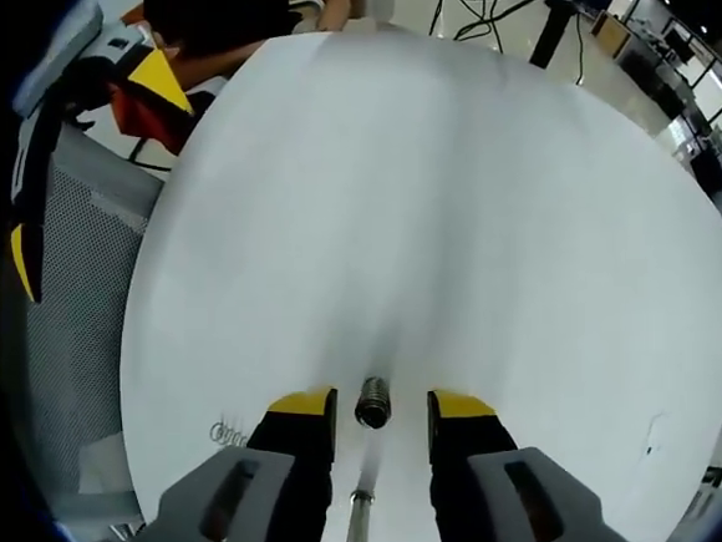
Input: Tell me how far into the scene the point at (x=537, y=118) sits, measured from the camera.
Output: 0.198 m
Input: The point at (x=271, y=314) is it farther from camera than the point at (x=271, y=105)?
Output: No
Input: How far is the point at (x=248, y=94) from the point at (x=271, y=314)?
Output: 0.250 m
Input: what is distance of the point at (x=276, y=365) to the camera
Output: 0.161 m
Input: is the camera less than 0.071 m away from the point at (x=512, y=427)
Output: No
Input: In this picture, how far from the camera is the point at (x=450, y=142)?
Output: 0.193 m
Input: Estimate the distance that separates the point at (x=512, y=427) and the point at (x=276, y=365).
Output: 0.168 m
Input: distance camera the point at (x=248, y=94)
Output: 0.233 m
